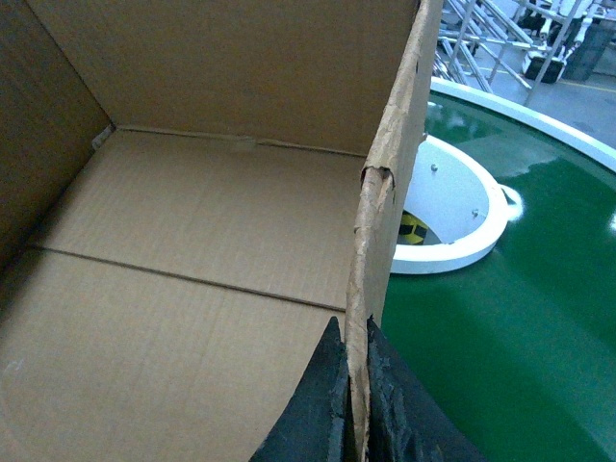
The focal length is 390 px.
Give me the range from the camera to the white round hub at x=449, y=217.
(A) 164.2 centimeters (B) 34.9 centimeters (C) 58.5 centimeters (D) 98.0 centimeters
D
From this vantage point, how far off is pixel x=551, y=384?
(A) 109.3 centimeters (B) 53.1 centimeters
B
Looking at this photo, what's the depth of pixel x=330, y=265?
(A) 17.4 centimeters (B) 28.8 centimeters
B
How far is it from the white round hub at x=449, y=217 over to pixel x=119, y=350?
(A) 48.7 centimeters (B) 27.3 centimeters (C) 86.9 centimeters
C
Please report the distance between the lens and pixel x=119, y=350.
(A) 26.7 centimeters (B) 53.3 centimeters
A
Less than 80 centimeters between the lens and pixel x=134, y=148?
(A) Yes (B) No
A
